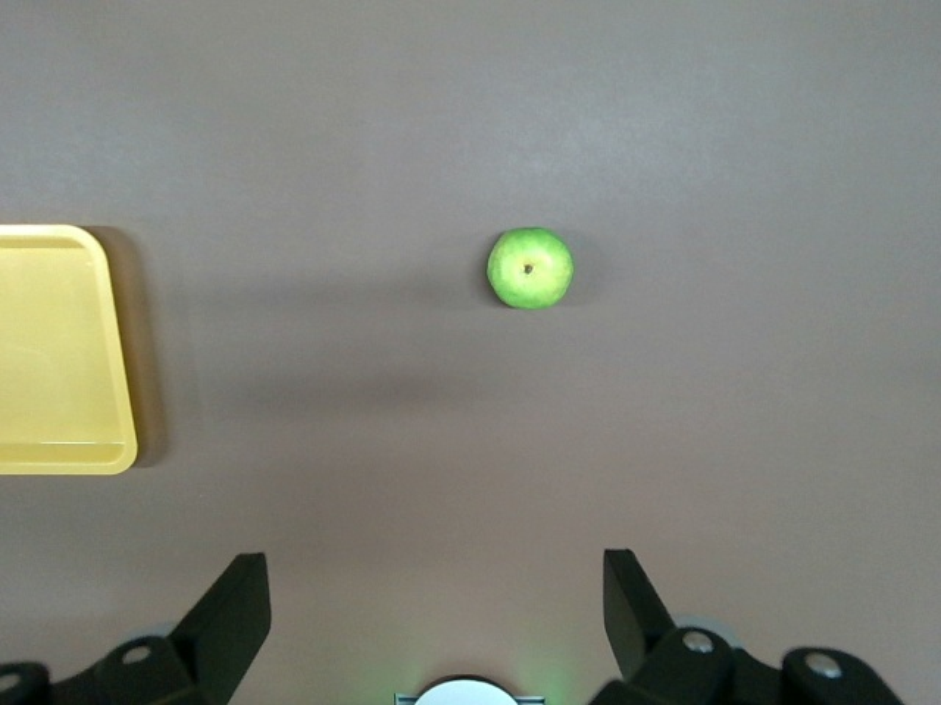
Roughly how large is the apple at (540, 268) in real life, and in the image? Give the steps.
Physical size ≈ 7.8 cm
Edges: (487, 268), (574, 268)
Apparent size = 574 - 487 = 87 px
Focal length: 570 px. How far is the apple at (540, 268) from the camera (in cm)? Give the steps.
Depth = focal length * physical size / apparent size = 570 * 7.8 / 87 = 51.1 cm
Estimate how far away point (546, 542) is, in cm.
64.6
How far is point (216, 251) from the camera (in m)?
0.573
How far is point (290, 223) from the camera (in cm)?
56.4
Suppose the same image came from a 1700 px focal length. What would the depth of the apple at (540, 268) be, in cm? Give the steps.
Depth = focal length * physical size / apparent size = 1700 * 7.8 / 87 = 152.4 cm
